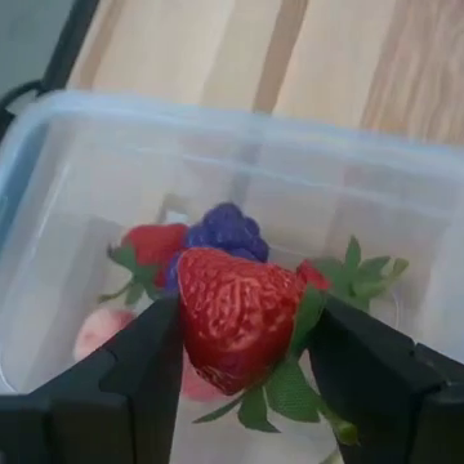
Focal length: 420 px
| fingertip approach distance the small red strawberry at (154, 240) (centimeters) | 7.4 |
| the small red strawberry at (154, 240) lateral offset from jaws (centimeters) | left: 3.4 |
